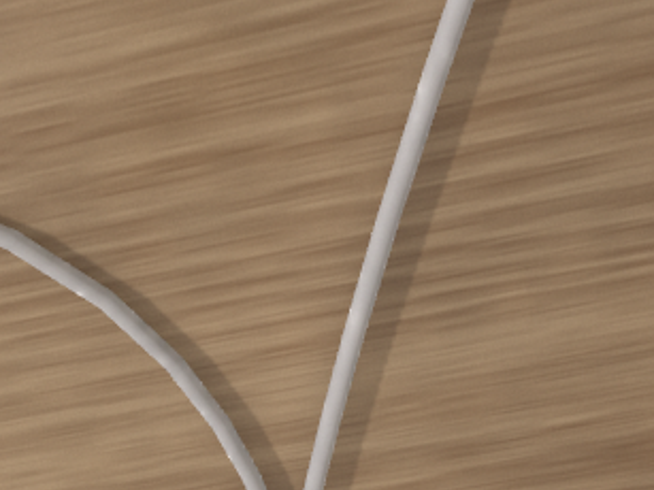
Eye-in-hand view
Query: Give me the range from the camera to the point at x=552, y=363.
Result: 29.5 centimeters
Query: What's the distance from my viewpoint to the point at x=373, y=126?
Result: 25.2 centimeters
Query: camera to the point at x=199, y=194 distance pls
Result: 24.9 centimeters
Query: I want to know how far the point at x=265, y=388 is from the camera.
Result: 27.9 centimeters
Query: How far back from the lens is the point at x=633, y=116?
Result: 26.6 centimeters
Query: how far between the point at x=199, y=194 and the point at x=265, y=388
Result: 6.8 centimeters
